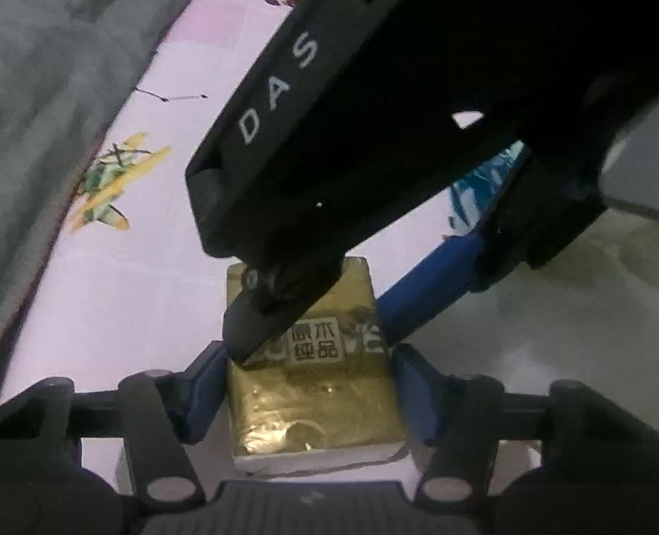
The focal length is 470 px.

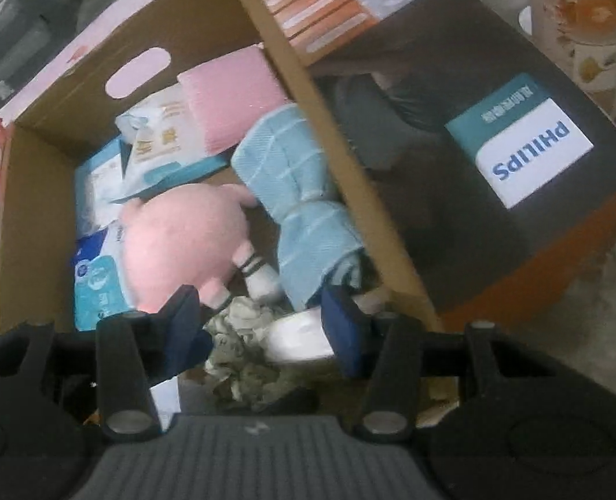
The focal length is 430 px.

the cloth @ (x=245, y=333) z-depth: 26 centimetres
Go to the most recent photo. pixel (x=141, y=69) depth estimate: 37 centimetres
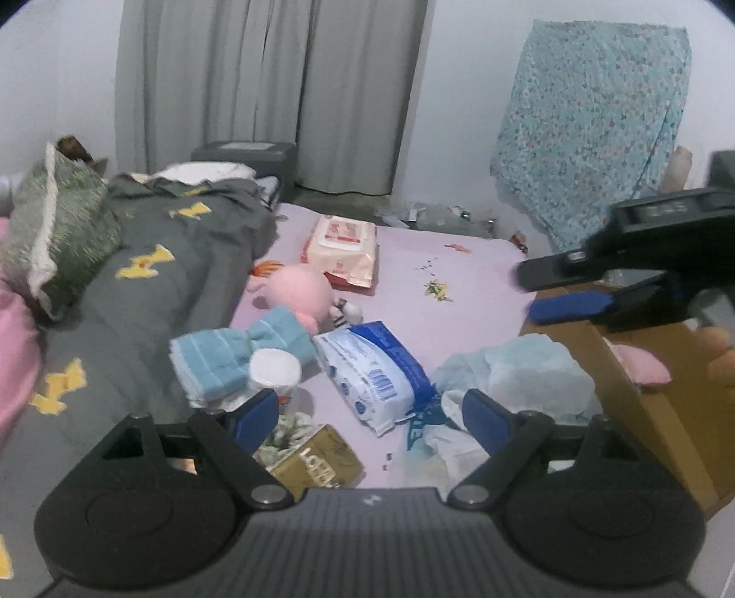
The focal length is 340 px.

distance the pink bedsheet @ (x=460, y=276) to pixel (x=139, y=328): 52 centimetres
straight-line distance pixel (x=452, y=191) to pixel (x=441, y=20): 116 centimetres
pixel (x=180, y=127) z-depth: 198 centimetres
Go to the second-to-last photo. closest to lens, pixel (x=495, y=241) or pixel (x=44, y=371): pixel (x=44, y=371)
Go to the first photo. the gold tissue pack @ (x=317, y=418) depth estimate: 12 centimetres
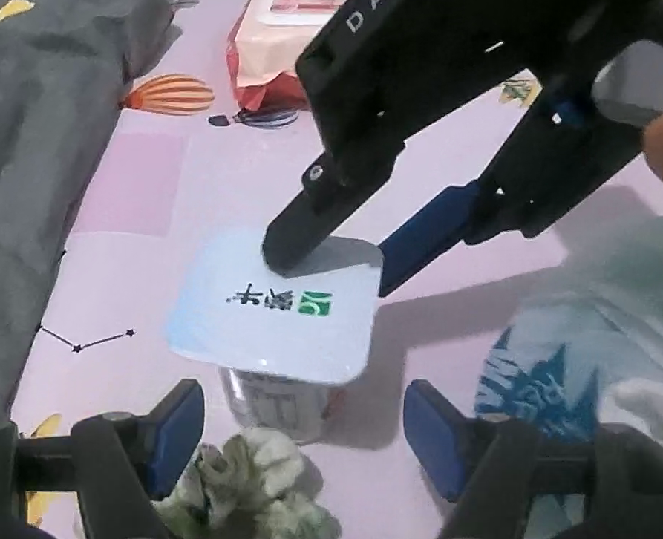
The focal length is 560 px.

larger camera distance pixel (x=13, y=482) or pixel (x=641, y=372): pixel (x=641, y=372)
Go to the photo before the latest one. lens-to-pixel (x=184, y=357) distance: 29 centimetres
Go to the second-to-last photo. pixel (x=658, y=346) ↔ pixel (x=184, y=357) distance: 70 centimetres
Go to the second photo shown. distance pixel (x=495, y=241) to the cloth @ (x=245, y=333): 19 centimetres
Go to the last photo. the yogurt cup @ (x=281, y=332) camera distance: 16 centimetres
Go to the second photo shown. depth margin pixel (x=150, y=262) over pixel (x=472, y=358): 19 centimetres
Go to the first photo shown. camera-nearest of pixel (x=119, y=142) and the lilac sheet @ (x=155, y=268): the lilac sheet @ (x=155, y=268)
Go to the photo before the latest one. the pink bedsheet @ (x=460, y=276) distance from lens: 61 centimetres
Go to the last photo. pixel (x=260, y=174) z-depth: 32 centimetres
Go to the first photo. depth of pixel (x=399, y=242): 22 centimetres
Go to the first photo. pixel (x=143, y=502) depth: 6 centimetres
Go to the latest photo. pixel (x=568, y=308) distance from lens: 21 centimetres
